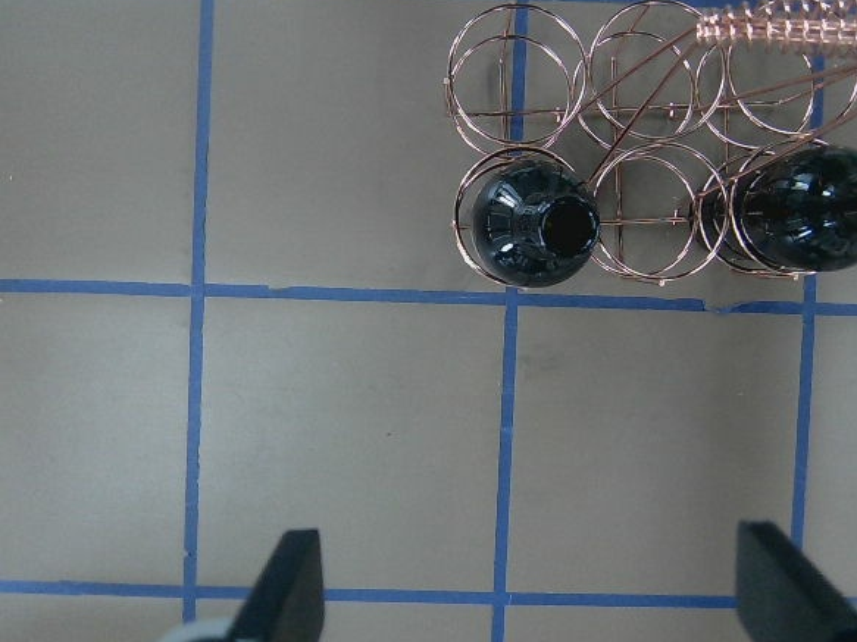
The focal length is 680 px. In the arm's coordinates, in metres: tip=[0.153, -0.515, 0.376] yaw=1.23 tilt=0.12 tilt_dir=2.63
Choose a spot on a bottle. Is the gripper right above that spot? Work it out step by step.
Bottle: pixel (537, 224)
Where the gripper would land: (482, 375)
Offset right in the picture ≈ 0.019 m
Offset up in the picture ≈ 0.088 m
Picture right, in the arm's axes = (cos(yaw), sin(yaw)) = (cos(1.23), sin(1.23)) = (0.334, 0.942)
Picture up, in the arm's axes = (-sin(yaw), cos(yaw)) = (-0.942, 0.334)
Move = offset right × picture right + offset up × picture up = 0.019 × (0.334, 0.942) + 0.088 × (-0.942, 0.334) = (-0.077, 0.047) m
Target = tip + move = (0.153, -0.515) + (-0.077, 0.047) = (0.076, -0.468) m
Length of the move = √((-0.077)² + 0.047²) = 0.090 m
Lined up (within 0.02 m)? 0.090 ≥ 0.02, so no
